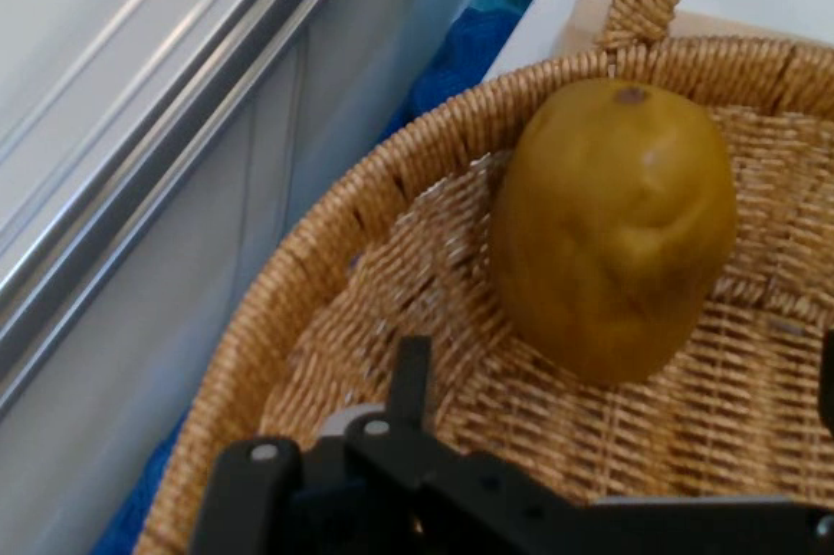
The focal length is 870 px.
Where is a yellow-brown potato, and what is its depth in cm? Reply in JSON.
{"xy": [614, 226], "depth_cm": 21.0}
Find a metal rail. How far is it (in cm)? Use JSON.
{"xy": [173, 137], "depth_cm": 39.1}
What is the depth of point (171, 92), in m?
0.389
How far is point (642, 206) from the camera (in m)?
0.208
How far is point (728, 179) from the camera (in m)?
0.218
